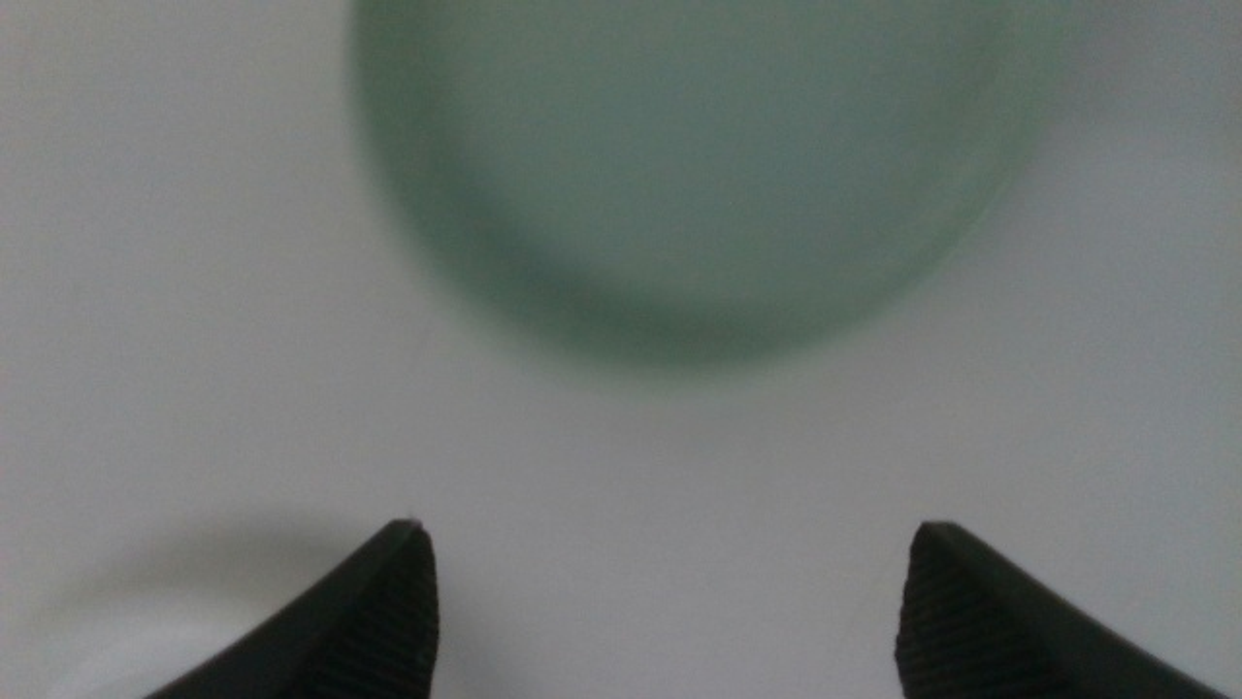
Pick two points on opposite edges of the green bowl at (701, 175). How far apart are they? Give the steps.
Physical size ≈ 17.0 cm
Opposite edges: (383, 184), (1004, 184)
Size in pixels = 1004 - 383 = 621 px
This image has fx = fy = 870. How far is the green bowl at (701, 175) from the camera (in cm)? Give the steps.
Distance = focal length * physical size / size in pixels = 870 * 17.0 / 621 = 23.8 cm
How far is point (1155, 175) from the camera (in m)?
0.22
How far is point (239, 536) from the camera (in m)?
0.25
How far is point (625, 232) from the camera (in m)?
0.24
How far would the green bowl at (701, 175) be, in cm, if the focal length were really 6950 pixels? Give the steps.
Distance = focal length * physical size / size in pixels = 6950 * 17.0 / 621 = 190.3 cm
